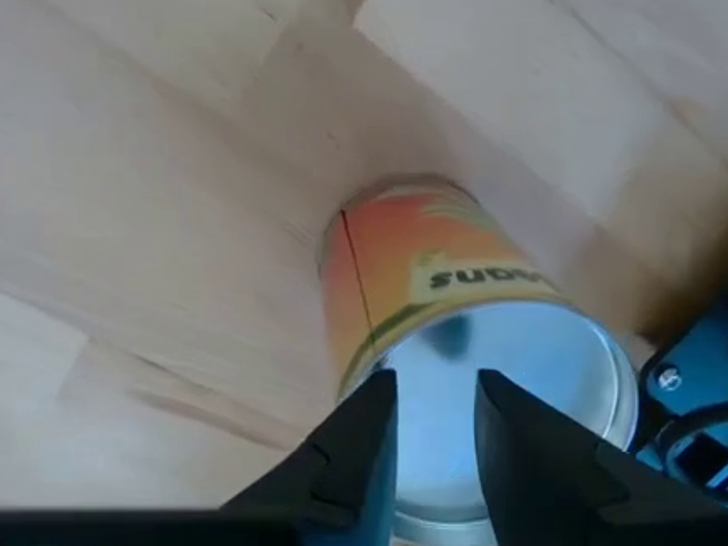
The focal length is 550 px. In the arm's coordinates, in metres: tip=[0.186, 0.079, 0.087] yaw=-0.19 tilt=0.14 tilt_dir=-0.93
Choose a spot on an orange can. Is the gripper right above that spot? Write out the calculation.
Orange can: at (436, 288)
Spot straight below the gripper: (435, 347)
Error right in the picture ~ -0.001 m
Error up in the picture ~ 0.015 m
Picture right, in the arm's axes = (cos(yaw), sin(yaw)) = (cos(-0.19), sin(-0.19)) = (0.982, -0.189)
Picture up, in the arm's axes = (-sin(yaw), cos(yaw)) = (0.189, 0.982)
Move = error right * picture right + error up * picture up = -0.001 * (0.982, -0.189) + 0.015 * (0.189, 0.982) = (0.002, 0.015) m
New position = tip + move = (0.186, 0.079) + (0.002, 0.015) = (0.188, 0.094) m
Distance to move = sqrt(0.002**2 + 0.015**2) = 0.015 m
Lined up (within 0.02 m)? 0.015 < 0.02, so yes
